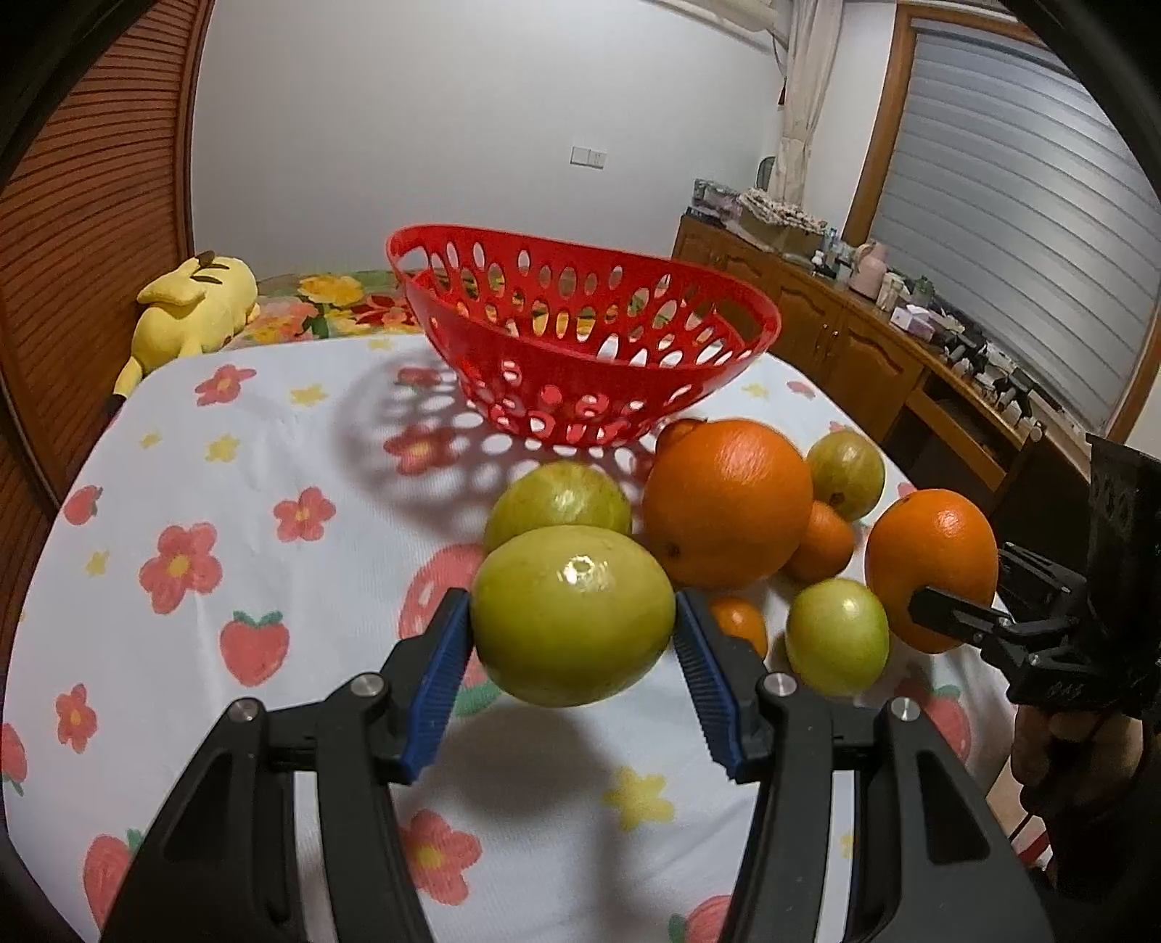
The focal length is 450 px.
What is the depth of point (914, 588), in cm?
15.4
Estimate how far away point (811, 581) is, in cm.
20.5
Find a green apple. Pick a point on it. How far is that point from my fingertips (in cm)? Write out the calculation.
Where the fingertips would meet: pixel (574, 597), depth ≈ 13.1 cm
Green apple: pixel (570, 607), depth ≈ 9.4 cm
Ahead = object depth - fingertip depth = 9.4 - 13.1 = -3.7 cm
Right of the fingertips ≈ -0.1 cm
Down from the fingertips ≈ -0.7 cm
Straight-line distance = √(ahead² + right² + down²) = √((-3.7)² + (-0.1)² + (-0.7)²) = 3.8 cm
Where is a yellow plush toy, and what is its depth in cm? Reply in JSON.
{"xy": [219, 296], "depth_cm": 65.9}
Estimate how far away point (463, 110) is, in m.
1.380
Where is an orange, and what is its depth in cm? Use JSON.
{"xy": [727, 499], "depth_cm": 16.4}
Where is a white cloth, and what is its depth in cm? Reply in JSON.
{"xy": [599, 823], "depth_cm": 12.1}
